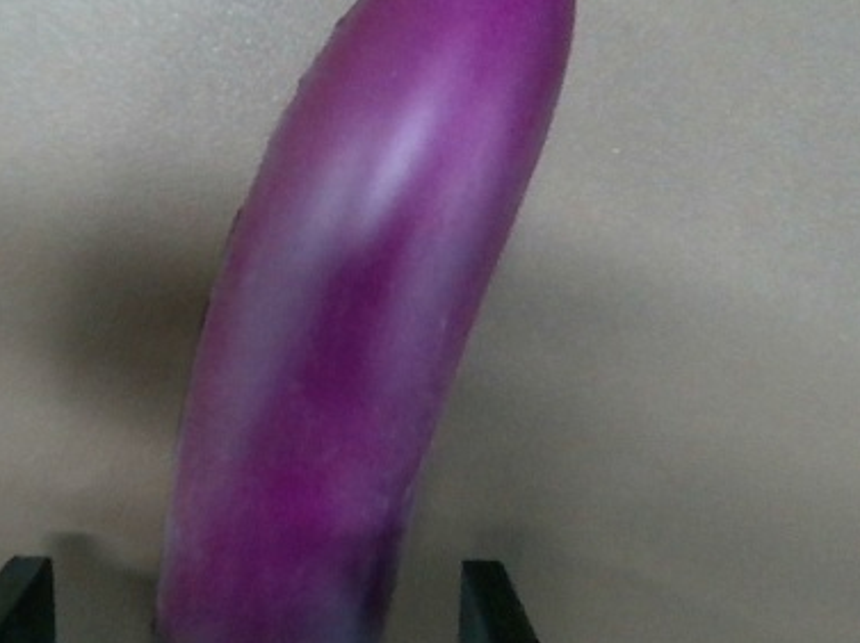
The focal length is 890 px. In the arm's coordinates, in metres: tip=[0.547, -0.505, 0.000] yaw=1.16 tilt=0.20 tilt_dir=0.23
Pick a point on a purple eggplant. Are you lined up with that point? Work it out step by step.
Purple eggplant: pixel (377, 320)
Going straight down, the gripper lands at: (257, 594)
Gap right in the image ≈ 0.017 m
Gap up in the image ≈ 0.061 m
Image right, in the arm's axes = (cos(yaw), sin(yaw)) = (cos(1.16), sin(1.16)) = (0.399, 0.917)
Image up, in the arm's axes = (-sin(yaw), cos(yaw)) = (-0.917, 0.399)
Move = gap right · image right + gap up · image up = 0.017 · (0.399, 0.917) + 0.061 · (-0.917, 0.399) = (-0.049, 0.040) m
Goal = tip + move = (0.547, -0.505) + (-0.049, 0.040) = (0.498, -0.465) m
Distance to move = √((-0.049)² + 0.040²) = 0.063 m
Lined up (within 0.02 m)? 0.063 ≥ 0.02, so no
